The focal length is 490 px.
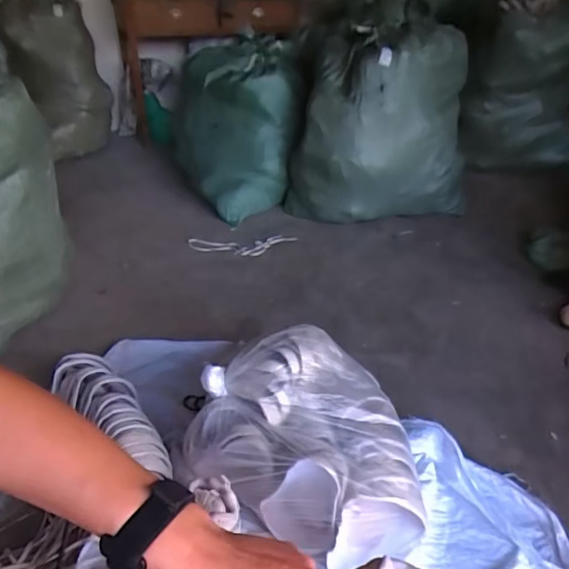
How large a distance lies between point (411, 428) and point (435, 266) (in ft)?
2.364

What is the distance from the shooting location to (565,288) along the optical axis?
4.973ft

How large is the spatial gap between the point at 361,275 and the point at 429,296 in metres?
0.220

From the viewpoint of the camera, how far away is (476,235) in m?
1.797

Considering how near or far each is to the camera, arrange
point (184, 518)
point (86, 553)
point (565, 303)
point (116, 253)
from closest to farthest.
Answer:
1. point (184, 518)
2. point (86, 553)
3. point (565, 303)
4. point (116, 253)

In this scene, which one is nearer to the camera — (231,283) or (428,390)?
(428,390)

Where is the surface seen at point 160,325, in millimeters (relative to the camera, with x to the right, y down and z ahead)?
(-376, 125, 1505)

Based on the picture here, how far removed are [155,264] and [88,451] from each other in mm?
1390

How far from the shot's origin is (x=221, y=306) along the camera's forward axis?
59.98 inches

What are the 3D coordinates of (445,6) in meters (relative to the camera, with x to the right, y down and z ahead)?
(0.556, -0.963, 1.711)

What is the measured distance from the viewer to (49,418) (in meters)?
0.339

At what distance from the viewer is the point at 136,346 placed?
1310 mm

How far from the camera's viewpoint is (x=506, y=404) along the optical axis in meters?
1.204

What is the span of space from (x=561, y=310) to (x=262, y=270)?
896mm

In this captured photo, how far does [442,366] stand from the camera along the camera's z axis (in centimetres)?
130.4

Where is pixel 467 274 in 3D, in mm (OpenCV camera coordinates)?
(594, -31, 1603)

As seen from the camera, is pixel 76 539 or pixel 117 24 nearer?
pixel 76 539

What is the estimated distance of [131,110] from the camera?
2.208 meters

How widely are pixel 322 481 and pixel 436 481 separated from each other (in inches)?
12.19

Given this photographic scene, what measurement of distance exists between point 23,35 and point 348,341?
1.669 meters

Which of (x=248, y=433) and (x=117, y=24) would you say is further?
(x=117, y=24)

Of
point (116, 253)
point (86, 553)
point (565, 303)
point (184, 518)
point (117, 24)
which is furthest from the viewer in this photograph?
point (117, 24)

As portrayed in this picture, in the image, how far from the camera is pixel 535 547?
0.912m
